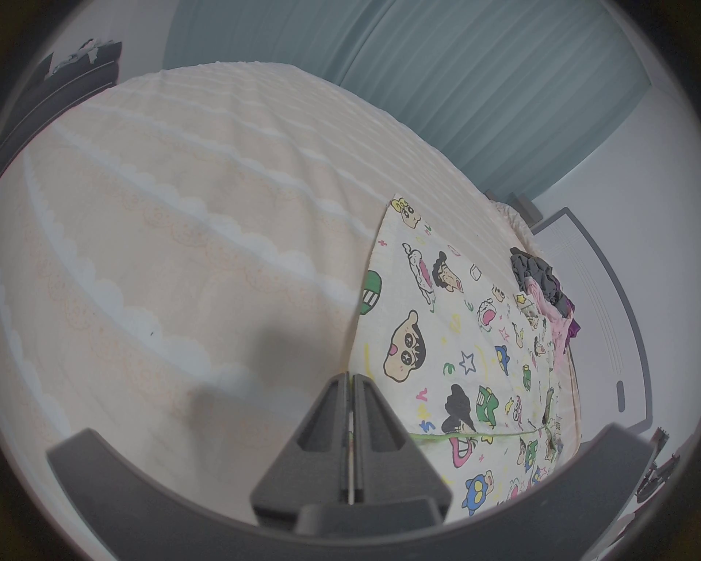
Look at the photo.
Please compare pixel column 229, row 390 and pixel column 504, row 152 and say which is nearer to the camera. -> pixel column 229, row 390
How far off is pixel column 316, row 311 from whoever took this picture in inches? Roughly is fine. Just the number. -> 4
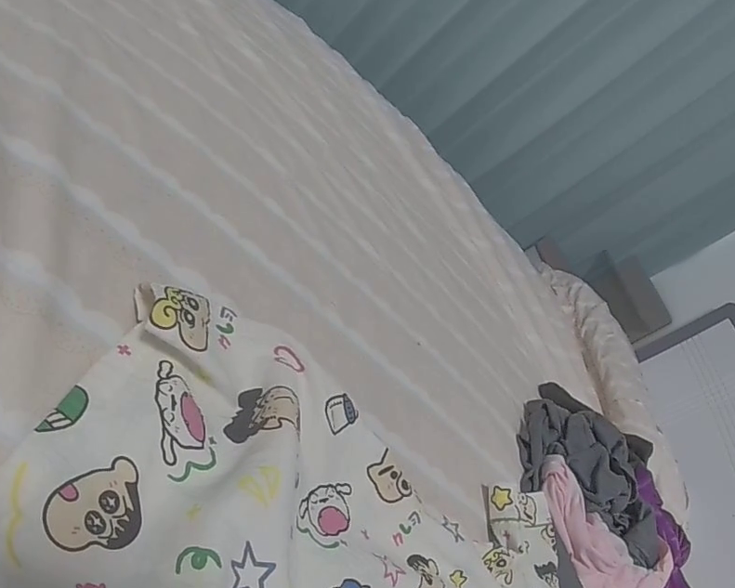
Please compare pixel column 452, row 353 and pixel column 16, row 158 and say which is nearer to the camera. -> pixel column 16, row 158
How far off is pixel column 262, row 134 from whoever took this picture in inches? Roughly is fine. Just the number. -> 20
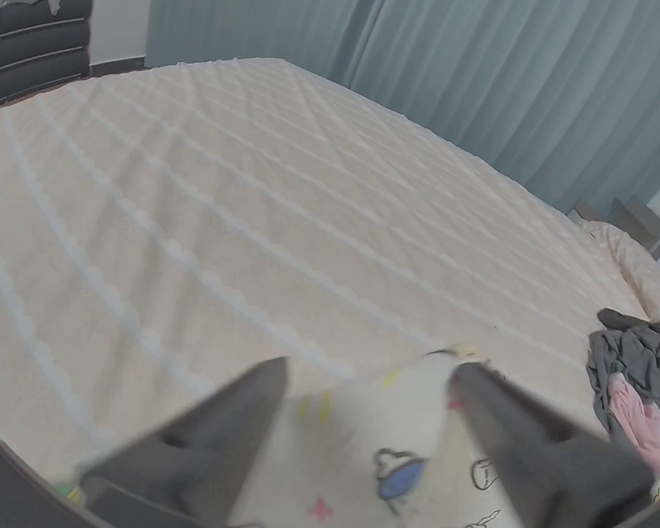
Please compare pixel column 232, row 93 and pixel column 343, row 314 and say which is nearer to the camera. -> pixel column 343, row 314
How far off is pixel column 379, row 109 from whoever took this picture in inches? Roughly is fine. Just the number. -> 34
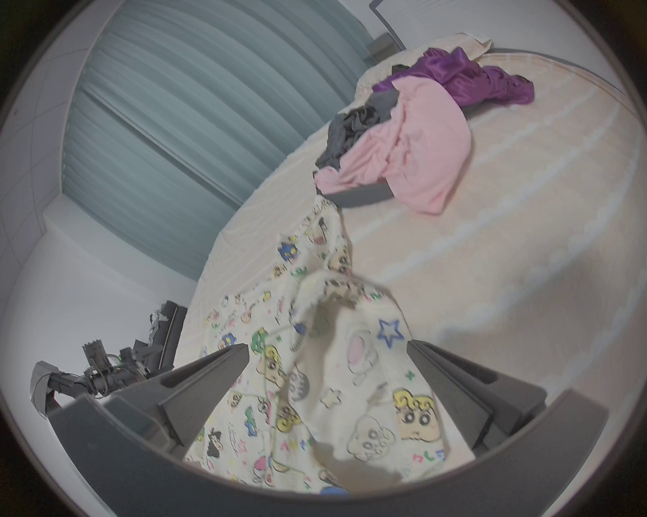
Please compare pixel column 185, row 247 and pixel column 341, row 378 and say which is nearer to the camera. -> pixel column 341, row 378
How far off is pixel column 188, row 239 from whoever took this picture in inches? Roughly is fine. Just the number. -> 68
